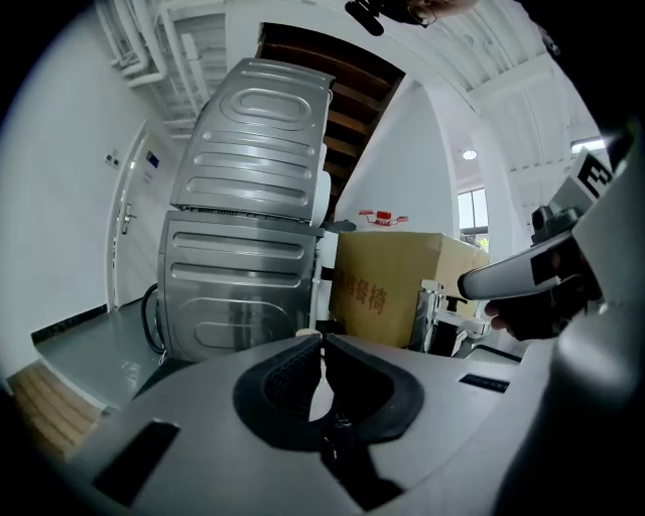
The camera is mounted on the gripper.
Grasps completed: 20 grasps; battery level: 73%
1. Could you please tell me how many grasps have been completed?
20 grasps have been completed.
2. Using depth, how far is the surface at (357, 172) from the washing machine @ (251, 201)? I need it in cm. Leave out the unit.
174.6
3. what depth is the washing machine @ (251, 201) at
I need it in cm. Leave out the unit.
42.2
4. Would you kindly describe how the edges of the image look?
The corners of the image are dark, with a curved, fisheye-like view in the middle.
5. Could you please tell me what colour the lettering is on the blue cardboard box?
The cardboard box is actually brown, and its lettering is a reddish brown.
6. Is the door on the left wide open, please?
No, it's closed.
